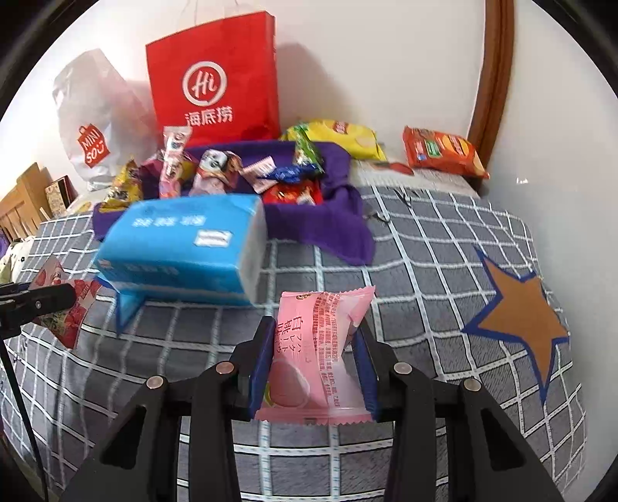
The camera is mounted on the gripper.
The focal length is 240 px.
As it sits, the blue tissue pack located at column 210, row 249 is 62 mm tall.
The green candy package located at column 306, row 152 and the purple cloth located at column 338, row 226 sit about 137 mm from each other.
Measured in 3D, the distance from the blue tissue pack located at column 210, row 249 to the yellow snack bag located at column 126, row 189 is 221 mm.
